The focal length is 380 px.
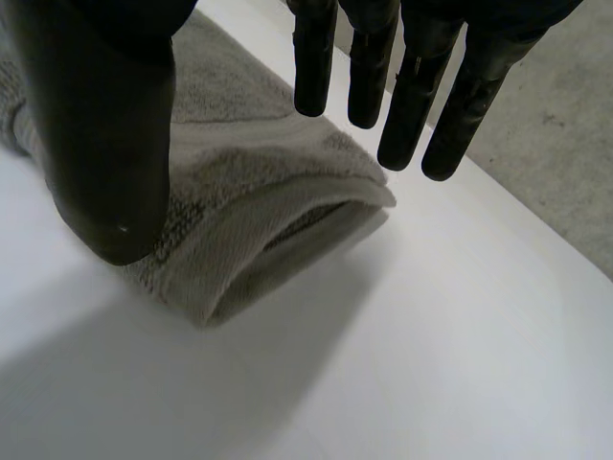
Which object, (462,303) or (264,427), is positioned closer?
(264,427)

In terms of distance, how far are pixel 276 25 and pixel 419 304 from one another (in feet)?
1.507

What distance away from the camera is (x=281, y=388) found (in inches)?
6.95

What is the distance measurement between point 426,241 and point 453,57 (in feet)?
1.168

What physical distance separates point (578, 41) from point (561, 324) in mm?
366

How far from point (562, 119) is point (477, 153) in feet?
0.373

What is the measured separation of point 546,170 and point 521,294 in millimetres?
278

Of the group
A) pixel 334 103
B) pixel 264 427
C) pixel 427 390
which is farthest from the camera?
pixel 334 103

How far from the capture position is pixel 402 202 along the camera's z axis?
0.360 m

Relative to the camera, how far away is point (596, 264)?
538 mm

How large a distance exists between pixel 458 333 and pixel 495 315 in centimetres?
5.9

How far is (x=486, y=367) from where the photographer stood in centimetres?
25.6

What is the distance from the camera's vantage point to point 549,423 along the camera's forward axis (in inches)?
9.63

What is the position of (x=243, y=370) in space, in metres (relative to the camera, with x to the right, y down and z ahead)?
(-0.027, 0.066, 0.174)

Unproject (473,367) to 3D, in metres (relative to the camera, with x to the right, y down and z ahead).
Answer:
(0.113, 0.094, 0.249)

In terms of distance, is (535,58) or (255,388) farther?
(535,58)

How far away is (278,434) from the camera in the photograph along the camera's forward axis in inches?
6.30

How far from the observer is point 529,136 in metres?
0.531

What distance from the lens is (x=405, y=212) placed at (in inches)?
13.73

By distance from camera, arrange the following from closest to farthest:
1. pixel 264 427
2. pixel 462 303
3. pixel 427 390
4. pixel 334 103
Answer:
pixel 264 427
pixel 427 390
pixel 462 303
pixel 334 103

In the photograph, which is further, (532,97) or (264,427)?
(532,97)

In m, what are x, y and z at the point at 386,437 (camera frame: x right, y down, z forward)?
(0.040, 0.102, 0.181)

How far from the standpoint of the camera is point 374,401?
19.7cm
